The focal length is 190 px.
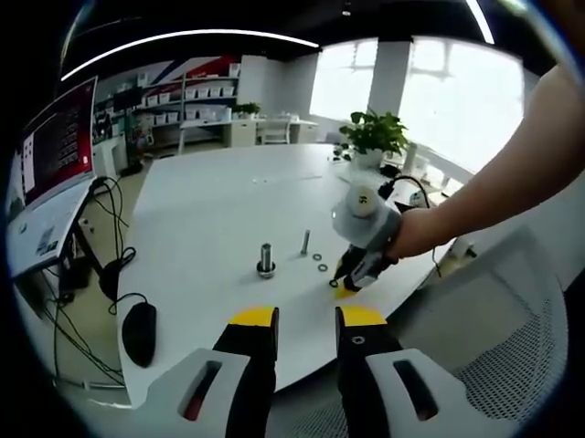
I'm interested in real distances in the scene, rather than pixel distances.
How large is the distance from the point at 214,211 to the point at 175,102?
520.3 centimetres

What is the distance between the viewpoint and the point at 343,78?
3.287 metres

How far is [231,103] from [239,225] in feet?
17.610

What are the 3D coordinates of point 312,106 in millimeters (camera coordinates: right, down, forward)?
(237, -2907, 4272)

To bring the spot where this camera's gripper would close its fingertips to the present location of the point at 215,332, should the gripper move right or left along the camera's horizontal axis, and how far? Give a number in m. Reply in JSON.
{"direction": "left", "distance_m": 0.131}

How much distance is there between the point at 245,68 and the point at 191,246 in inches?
230.55

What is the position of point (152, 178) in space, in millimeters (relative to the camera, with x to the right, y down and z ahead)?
(-661, -188, 643)

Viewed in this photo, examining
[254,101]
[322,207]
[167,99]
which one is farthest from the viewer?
[254,101]

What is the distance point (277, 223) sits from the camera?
0.494 meters

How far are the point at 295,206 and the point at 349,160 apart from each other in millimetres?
574

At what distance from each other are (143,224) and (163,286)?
0.246 meters

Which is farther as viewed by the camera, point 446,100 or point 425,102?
point 425,102

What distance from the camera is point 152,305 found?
23.2cm

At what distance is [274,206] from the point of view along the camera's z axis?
0.558 metres

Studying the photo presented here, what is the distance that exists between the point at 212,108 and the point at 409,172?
5.107m

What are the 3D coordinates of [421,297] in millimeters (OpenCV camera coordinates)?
(253, 161, 331)

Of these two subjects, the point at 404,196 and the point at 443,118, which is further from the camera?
the point at 443,118

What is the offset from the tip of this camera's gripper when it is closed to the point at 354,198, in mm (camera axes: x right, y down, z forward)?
(59, -75, 81)

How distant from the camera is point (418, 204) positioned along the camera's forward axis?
0.708 metres

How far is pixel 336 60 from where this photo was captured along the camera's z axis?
10.593ft

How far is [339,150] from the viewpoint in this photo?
3.265 feet

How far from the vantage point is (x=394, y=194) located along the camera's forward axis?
0.768 meters

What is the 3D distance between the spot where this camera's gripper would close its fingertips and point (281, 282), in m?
0.230

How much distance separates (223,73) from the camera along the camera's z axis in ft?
12.502

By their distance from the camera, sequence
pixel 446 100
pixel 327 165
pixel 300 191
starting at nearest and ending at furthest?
pixel 300 191 → pixel 327 165 → pixel 446 100

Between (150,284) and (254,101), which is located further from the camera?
(254,101)

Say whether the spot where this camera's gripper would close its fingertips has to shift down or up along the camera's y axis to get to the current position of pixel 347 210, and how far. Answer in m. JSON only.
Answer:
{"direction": "up", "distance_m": 0.063}
